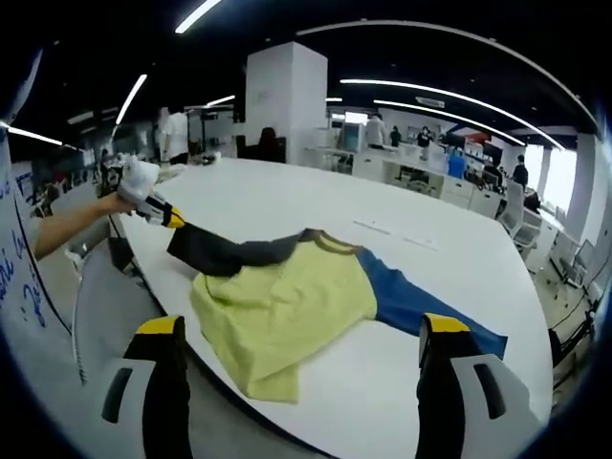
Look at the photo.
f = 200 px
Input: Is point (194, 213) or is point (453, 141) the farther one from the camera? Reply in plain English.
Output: That's point (453, 141).
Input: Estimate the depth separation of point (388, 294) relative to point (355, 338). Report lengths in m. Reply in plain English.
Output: It's 0.078 m farther away.
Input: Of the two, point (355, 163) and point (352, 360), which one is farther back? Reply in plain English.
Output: Point (355, 163) is deeper.
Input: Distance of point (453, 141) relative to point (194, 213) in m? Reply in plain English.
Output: approx 5.997 m
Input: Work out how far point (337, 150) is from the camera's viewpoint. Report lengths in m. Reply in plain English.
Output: Looks like 2.505 m.
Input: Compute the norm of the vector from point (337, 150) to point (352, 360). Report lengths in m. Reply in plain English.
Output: Best guess: 2.608 m.
